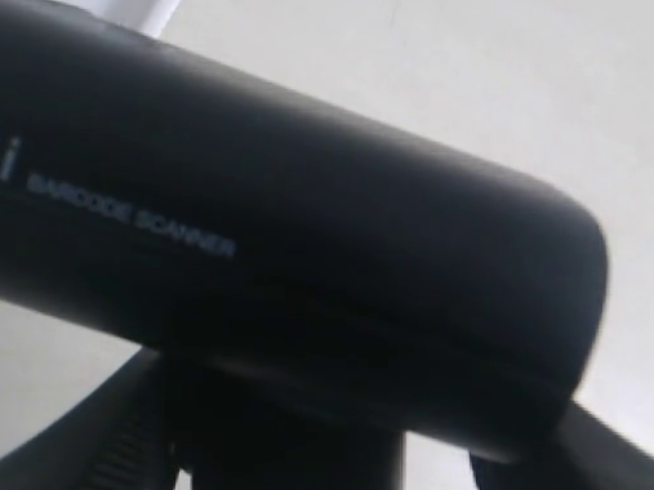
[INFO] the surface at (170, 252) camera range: 7.2 cm
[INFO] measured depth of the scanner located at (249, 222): 7.3 cm
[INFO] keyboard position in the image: can't see any keyboard
